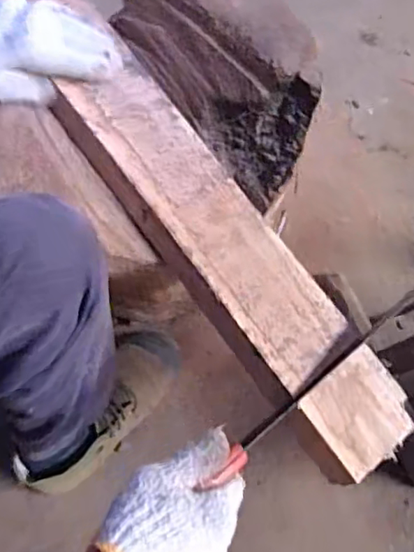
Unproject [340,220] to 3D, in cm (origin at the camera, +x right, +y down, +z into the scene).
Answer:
(21.2, -9.2, 89.5)

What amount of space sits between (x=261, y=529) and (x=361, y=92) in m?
0.715

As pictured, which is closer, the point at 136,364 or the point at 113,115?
the point at 113,115

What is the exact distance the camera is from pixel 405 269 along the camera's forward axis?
0.891 metres

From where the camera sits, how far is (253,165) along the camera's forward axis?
1.906ft

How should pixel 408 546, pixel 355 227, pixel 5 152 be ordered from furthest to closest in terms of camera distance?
pixel 355 227
pixel 408 546
pixel 5 152

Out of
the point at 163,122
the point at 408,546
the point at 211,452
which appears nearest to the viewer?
the point at 211,452

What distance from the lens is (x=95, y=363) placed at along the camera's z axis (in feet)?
1.919

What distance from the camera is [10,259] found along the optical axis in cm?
35.9

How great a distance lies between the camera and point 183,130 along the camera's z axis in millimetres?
578

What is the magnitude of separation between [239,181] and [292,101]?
9.9 cm

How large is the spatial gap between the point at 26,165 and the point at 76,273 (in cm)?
17.9

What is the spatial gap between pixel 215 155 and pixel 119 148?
0.114 m

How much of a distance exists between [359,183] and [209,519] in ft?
2.109

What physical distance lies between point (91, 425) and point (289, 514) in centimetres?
31.0

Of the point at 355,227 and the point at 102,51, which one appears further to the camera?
the point at 355,227

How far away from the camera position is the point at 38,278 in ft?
1.204

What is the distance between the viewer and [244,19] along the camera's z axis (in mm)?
533

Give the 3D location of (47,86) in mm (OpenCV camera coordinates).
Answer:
(-155, -185, 517)

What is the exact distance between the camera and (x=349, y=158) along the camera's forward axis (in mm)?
920

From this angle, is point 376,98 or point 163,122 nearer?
point 163,122

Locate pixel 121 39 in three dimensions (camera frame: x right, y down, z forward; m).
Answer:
(-0.097, -0.270, 0.599)

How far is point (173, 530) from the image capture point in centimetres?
40.5
